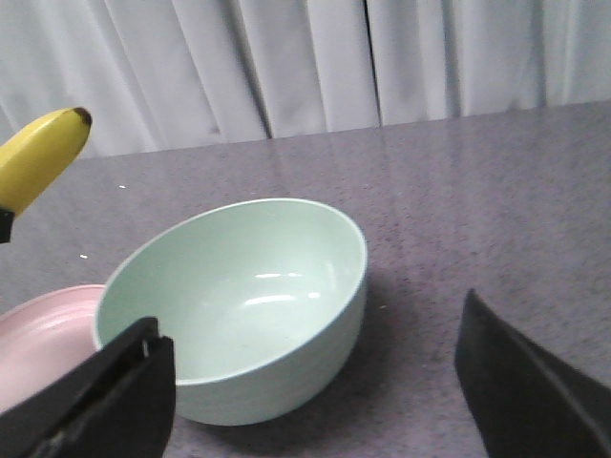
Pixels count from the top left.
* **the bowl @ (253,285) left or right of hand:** left
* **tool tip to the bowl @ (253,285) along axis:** 11.3 in
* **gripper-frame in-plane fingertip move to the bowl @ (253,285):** 2.0 in left, 5.5 in down
